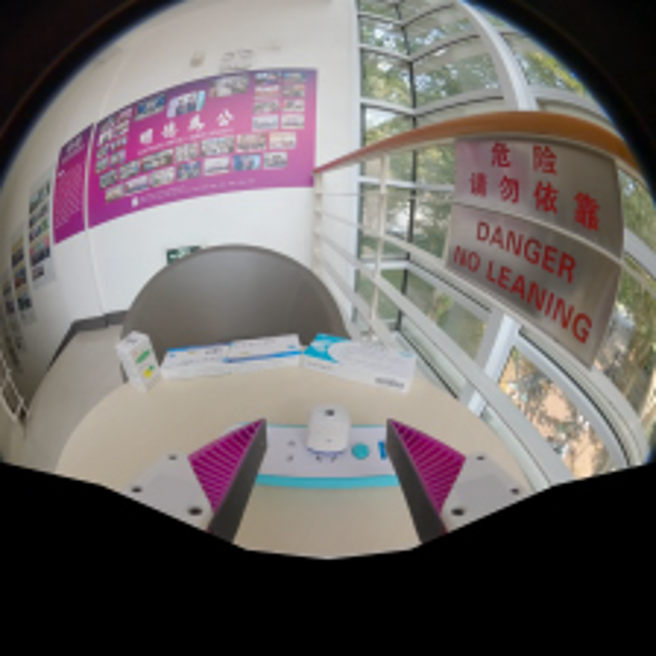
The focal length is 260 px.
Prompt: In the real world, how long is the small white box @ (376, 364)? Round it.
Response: about 15 centimetres

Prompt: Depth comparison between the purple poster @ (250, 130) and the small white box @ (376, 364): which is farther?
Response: the purple poster

